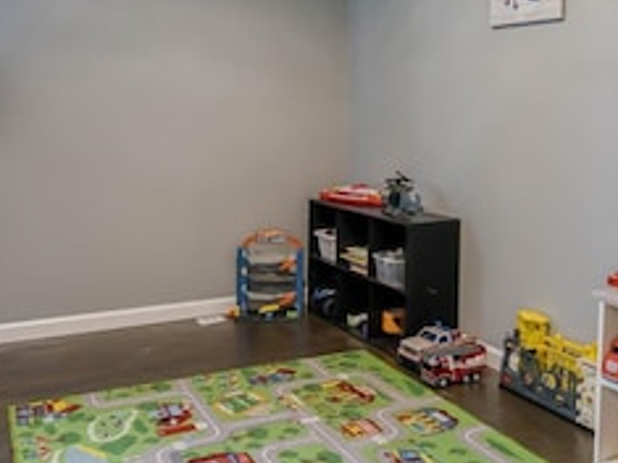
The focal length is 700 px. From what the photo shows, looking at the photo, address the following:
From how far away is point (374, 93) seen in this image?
389 cm

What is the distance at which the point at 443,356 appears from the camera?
9.78 ft

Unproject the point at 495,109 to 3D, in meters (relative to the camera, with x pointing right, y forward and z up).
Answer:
(0.83, 3.03, 0.55)

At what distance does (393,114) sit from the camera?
3749 millimetres

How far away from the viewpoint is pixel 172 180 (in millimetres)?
3773

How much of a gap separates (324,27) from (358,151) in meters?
0.75

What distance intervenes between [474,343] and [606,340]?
89 centimetres

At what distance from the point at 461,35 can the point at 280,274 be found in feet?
5.31

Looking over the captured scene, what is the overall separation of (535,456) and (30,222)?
249 centimetres

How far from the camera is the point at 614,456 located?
230cm

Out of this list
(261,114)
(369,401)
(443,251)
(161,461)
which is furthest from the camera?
(261,114)

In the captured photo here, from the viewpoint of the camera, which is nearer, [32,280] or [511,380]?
[511,380]

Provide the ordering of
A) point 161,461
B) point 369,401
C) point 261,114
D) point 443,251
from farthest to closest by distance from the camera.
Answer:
point 261,114 → point 443,251 → point 369,401 → point 161,461

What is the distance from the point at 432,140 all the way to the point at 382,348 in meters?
1.03

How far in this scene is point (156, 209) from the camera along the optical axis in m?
3.76

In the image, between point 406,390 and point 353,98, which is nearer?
point 406,390

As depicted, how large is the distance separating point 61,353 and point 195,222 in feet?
3.04

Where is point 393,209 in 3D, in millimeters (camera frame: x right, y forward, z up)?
(426, 3507, 127)

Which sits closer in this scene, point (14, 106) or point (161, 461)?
point (161, 461)

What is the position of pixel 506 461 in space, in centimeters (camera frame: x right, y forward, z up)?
(63, 234, -71)

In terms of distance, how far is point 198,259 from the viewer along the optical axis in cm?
388

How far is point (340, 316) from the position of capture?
3.80m

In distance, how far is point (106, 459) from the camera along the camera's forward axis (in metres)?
2.39
